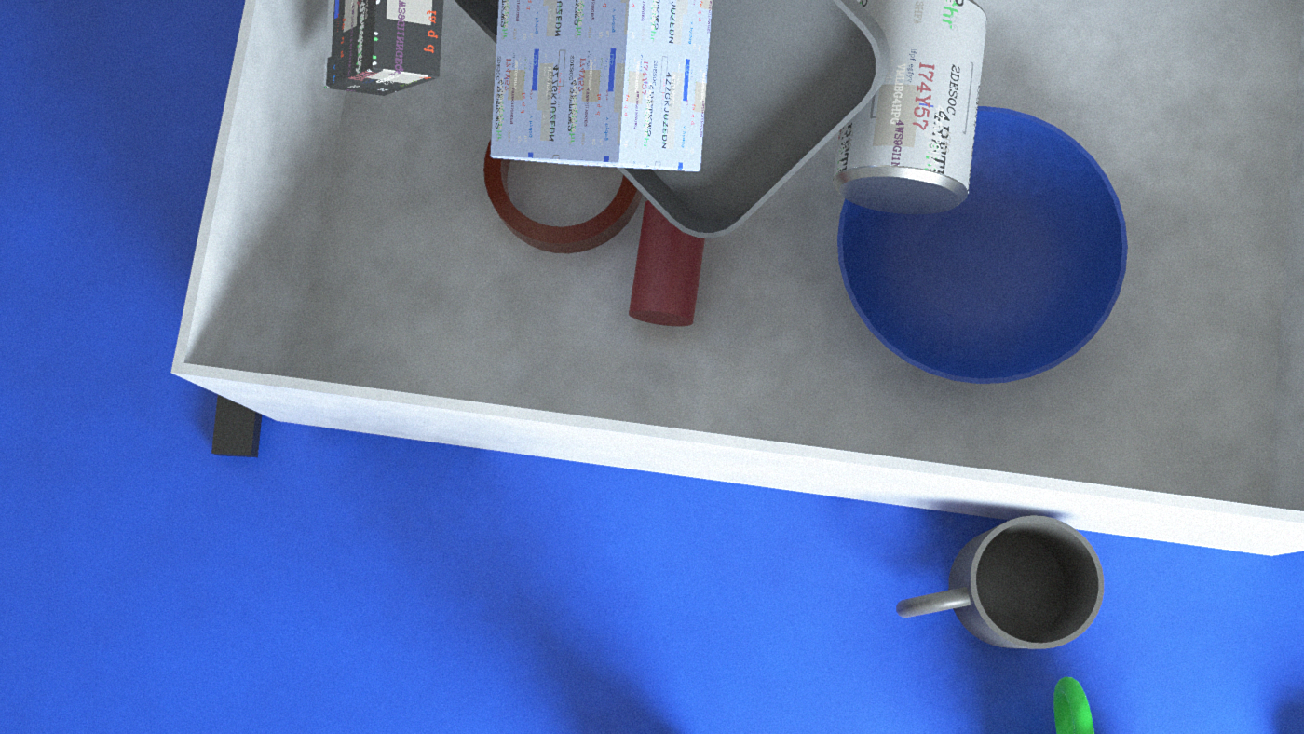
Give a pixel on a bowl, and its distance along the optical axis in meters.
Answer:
[994, 259], 0.904 meters

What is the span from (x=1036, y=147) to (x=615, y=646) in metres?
0.386

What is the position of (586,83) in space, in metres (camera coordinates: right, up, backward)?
(-0.032, 0.138, -0.727)

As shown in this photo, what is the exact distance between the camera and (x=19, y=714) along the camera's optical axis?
903 mm

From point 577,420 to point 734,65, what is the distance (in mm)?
222

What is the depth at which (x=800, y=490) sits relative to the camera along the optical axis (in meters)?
0.887

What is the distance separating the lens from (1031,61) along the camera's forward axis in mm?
929

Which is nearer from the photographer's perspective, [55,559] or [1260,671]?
[1260,671]

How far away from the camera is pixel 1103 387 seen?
2.920 feet

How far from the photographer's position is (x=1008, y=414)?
2.924 ft

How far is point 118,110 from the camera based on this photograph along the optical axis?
3.180 ft

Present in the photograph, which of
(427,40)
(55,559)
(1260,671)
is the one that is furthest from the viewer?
(55,559)

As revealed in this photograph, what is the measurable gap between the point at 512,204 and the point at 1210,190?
1.390 ft

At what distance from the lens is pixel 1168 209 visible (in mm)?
906

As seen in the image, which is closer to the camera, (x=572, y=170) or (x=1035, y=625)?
(x=1035, y=625)

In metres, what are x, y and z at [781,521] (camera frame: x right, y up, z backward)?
(0.078, -0.092, -0.892)

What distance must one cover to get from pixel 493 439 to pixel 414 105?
9.42 inches

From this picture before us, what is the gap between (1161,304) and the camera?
2.941 ft

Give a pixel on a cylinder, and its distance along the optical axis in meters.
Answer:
(665, 272), 0.881 meters
